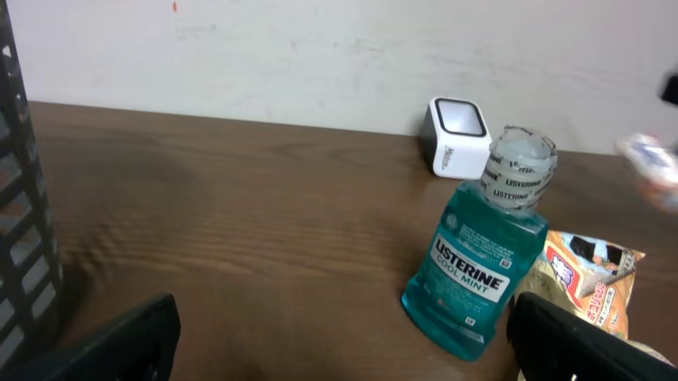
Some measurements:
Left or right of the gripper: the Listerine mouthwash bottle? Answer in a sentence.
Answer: Pretty sure it's right.
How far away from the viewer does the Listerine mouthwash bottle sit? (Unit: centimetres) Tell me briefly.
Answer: Maybe 22.2 cm.
